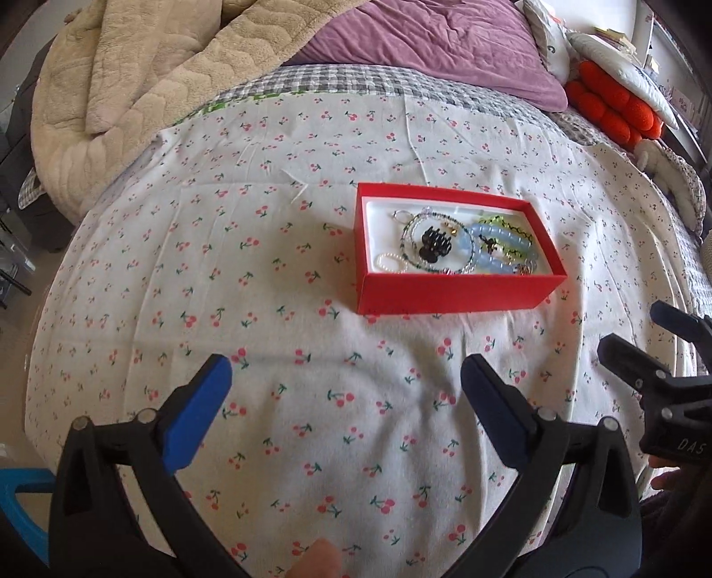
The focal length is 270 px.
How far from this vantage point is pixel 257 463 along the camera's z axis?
5.89 inches

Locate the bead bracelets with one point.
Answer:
(498, 249)

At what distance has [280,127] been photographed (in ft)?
1.12

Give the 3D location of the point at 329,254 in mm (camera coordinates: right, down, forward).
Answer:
(-12, -22, 234)

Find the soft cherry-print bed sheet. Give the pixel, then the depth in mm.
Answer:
(312,435), 162 mm

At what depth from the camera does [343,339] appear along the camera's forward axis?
0.637ft

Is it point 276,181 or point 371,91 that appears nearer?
point 276,181

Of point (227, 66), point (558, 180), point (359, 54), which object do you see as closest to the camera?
point (558, 180)

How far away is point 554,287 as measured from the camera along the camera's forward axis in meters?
0.19

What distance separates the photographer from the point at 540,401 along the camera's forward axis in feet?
0.57

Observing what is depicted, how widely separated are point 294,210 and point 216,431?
210 mm

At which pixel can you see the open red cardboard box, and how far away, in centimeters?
[454,289], 18.5 centimeters

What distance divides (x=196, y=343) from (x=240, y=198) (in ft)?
0.53

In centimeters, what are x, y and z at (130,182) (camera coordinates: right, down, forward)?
(-35.8, -16.5, 33.3)

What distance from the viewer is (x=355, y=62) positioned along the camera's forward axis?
0.47 m

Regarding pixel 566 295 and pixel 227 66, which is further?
pixel 227 66

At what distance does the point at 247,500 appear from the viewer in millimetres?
133

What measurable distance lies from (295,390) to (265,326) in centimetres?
5.4

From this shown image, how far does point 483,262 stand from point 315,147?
0.782ft

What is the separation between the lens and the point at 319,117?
343 mm
